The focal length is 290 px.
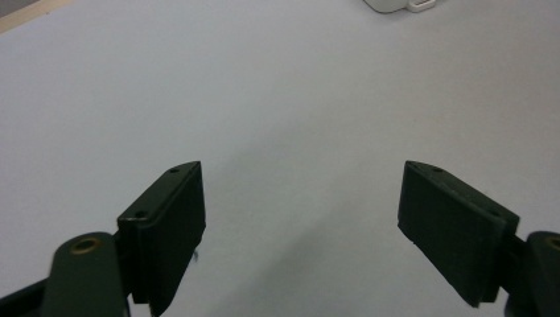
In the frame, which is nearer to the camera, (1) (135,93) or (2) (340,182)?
(2) (340,182)

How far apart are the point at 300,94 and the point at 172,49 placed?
0.13 metres

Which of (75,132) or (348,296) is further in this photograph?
(75,132)

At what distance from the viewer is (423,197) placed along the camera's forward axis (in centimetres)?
8.7

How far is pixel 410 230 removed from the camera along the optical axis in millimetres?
96

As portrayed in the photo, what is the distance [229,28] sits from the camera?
26.3 cm

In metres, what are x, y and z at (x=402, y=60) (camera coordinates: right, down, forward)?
(0.092, -0.074, 0.215)

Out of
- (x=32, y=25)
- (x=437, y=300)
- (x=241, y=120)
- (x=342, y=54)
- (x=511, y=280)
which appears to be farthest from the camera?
(x=32, y=25)

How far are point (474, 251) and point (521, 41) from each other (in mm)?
221

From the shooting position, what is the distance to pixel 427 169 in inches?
3.55

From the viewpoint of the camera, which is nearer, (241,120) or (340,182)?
(340,182)

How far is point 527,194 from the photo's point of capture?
0.15 metres

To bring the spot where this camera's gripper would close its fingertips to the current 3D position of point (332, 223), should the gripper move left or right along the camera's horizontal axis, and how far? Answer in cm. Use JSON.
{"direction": "right", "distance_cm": 1.9}

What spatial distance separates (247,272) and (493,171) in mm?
148

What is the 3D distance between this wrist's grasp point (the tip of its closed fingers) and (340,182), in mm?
61

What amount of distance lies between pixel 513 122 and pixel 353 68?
0.11m

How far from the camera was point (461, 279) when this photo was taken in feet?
0.24

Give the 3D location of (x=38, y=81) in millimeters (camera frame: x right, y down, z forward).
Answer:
(-215, -69, 253)

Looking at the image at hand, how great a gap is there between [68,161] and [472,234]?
0.24 m

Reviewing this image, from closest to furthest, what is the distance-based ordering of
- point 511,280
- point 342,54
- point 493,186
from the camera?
point 511,280, point 493,186, point 342,54

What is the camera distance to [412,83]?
0.661ft

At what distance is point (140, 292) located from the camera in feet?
0.22

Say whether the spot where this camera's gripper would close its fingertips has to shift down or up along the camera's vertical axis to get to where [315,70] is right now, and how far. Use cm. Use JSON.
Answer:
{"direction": "up", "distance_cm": 7.5}

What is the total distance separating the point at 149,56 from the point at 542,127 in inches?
11.65

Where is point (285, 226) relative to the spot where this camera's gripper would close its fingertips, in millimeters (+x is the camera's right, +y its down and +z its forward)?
(-6, 30, 45)

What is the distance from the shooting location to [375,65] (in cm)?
21.6

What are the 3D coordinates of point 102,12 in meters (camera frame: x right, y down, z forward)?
(-0.191, -0.157, 0.304)
